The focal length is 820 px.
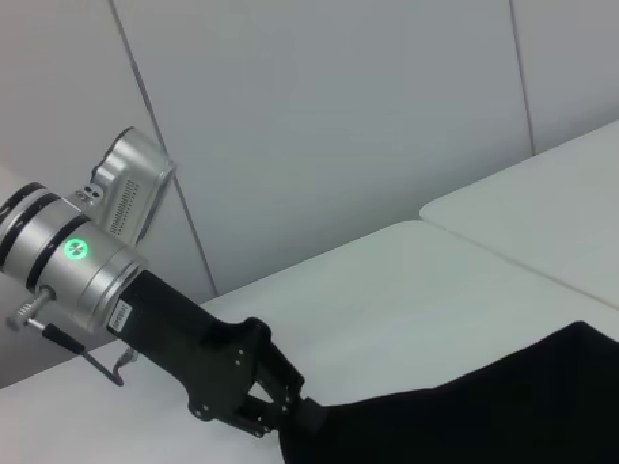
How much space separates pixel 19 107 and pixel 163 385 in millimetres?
292

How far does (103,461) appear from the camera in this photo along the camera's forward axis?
595 mm

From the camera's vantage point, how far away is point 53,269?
1.600ft

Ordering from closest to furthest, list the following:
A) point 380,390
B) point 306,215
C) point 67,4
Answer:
point 380,390 < point 67,4 < point 306,215

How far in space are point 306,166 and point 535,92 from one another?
0.909 feet

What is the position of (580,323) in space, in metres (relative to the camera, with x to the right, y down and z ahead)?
(0.192, 0.065, 0.582)

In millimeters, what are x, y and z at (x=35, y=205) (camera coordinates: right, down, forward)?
(-162, -16, 494)

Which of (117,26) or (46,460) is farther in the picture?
(117,26)

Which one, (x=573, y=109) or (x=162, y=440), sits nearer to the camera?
(x=162, y=440)

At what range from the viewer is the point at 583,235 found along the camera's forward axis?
71.1cm

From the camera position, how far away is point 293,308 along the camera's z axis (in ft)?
2.422

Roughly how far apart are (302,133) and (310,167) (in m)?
0.038

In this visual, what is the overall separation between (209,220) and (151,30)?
19.7cm

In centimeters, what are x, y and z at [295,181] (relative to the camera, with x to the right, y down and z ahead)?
(-1.5, -5.4, 87.0)

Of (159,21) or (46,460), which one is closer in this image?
(46,460)

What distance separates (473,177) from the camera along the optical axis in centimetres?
93.8

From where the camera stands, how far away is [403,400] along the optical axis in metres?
0.554

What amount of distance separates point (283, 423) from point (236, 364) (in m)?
0.064

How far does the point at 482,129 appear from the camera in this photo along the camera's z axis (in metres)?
0.921

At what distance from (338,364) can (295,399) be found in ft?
0.331

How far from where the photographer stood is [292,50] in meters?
0.823

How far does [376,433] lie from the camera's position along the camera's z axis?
1.732 ft

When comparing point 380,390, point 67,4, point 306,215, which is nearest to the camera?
point 380,390
